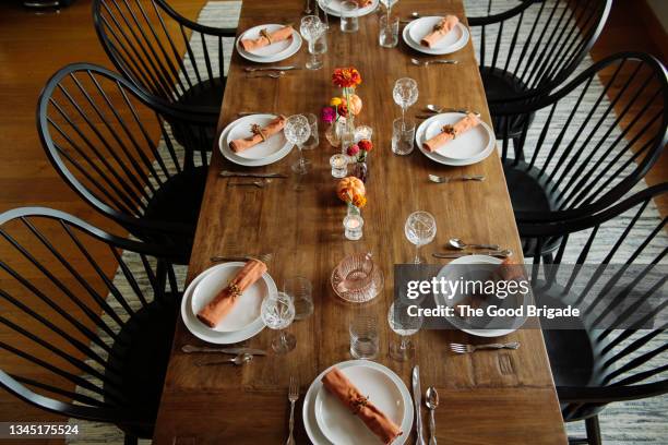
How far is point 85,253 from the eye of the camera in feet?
5.10

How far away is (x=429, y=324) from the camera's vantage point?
4.46ft

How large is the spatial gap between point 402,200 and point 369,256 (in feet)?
0.79

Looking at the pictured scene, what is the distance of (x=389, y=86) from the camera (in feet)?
6.48

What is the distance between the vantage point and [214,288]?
1.44m

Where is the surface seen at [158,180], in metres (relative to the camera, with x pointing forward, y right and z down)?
(2.06, -0.66, -0.16)

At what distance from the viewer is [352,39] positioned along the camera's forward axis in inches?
86.4

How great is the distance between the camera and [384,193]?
1642mm

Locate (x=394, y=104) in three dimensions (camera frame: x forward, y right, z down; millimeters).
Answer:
(1904, 211, -413)

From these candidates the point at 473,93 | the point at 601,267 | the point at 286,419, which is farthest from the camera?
the point at 473,93

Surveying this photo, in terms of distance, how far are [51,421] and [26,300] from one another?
59cm

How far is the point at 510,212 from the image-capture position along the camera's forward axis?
1564 millimetres

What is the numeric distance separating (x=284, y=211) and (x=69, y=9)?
357 centimetres

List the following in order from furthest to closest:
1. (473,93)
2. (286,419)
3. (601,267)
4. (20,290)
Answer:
(20,290) > (473,93) > (601,267) > (286,419)

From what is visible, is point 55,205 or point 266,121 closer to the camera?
point 266,121

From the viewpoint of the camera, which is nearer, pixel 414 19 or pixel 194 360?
pixel 194 360

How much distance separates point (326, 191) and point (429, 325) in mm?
530

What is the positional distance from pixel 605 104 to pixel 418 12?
147cm

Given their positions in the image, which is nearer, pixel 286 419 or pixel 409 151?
pixel 286 419

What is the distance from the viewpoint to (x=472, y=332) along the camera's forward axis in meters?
1.32

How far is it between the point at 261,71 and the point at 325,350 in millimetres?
1184

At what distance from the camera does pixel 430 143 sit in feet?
5.65

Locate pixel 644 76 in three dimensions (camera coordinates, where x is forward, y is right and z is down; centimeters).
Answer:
(331, 188, -88)
